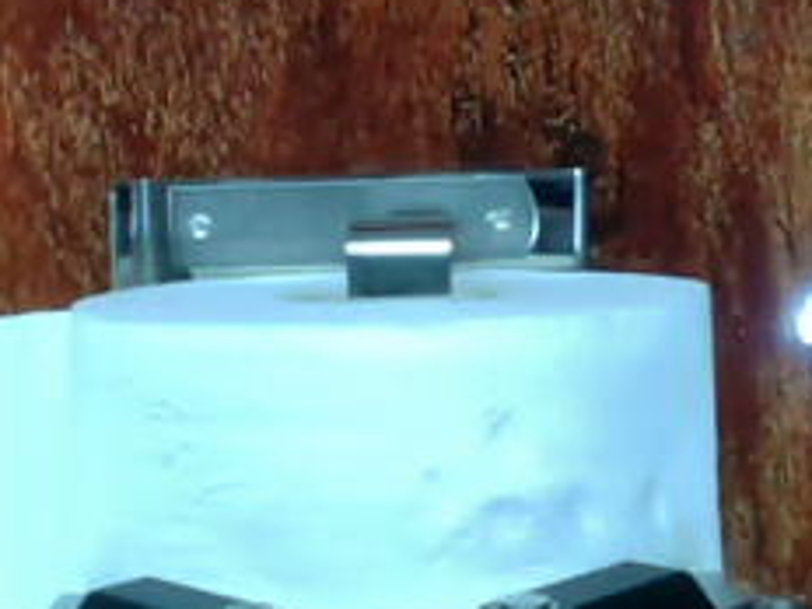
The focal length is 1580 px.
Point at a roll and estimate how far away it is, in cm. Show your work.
Position in the image: (365, 460)
Opposite edges: (76, 457), (716, 441)
Size in the image = √((716 − 76)² + (457 − 441)²) = 640 px
Actual size ≈ 10.3 cm
Depth = focal length × actual size ÷ size in the image = 1580 × 10.3 ÷ 640 = 25.4 cm
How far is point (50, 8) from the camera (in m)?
0.348
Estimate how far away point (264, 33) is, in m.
0.349
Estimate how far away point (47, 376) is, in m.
0.343
